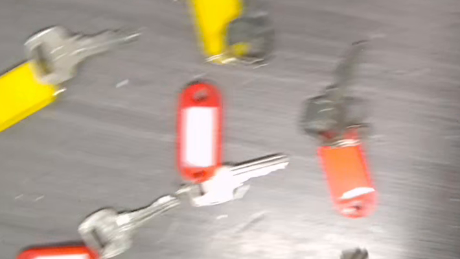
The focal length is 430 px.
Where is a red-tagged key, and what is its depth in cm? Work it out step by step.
Pixel: (200, 113)
Edges: (199, 182), (200, 82)
Size in the image = sqrt((200 - 199)**2 + (182 - 82)**2) = 100 px
Real size ~ 5.0 cm
Distance from the camera = focal length * real size / size in the image = 430 * 5.0 / 100 = 21.5 cm
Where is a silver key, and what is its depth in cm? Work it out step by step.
Pixel: (109, 227)
Edges: (86, 245), (170, 194)
Size in the image = sqrt((170 - 86)**2 + (245 - 194)**2) = 98 px
Real size ~ 5.5 cm
Distance from the camera = focal length * real size / size in the image = 430 * 5.5 / 98 = 24.1 cm
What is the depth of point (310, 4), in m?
0.217
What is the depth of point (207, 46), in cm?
21.5
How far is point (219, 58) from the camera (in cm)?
21.9
